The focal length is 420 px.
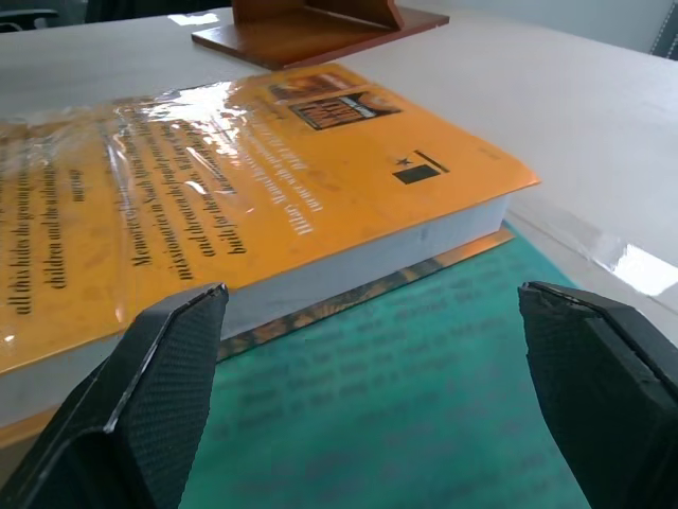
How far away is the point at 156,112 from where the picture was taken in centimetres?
20.2

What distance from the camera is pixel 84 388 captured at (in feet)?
0.203

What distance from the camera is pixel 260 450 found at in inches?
4.06

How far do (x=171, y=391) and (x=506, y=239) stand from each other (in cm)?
14.0

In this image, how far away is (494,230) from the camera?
0.524ft

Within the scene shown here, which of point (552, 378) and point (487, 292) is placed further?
point (487, 292)

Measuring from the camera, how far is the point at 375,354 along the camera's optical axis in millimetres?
126

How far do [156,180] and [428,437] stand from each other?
125 mm

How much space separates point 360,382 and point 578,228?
15.0 centimetres

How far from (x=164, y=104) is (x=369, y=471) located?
195 mm

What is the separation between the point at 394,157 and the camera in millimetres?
164

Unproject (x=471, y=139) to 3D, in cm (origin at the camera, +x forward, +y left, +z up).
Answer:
(17.3, -5.8, 4.9)

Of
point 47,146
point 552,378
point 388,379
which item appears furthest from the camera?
point 47,146

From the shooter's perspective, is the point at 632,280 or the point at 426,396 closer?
the point at 426,396

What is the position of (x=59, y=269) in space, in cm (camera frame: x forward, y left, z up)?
(11.5, 7.7, -0.4)

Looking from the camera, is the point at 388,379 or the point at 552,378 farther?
the point at 388,379

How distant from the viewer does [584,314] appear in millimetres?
75

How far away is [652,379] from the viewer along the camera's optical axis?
6.1 centimetres

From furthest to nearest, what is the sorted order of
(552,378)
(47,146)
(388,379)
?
(47,146) → (388,379) → (552,378)

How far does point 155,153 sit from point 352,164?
0.081 metres

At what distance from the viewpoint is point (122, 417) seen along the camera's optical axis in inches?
2.24

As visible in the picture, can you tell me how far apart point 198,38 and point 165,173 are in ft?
1.268

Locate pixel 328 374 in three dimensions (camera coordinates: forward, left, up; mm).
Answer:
(120, 2, -35)
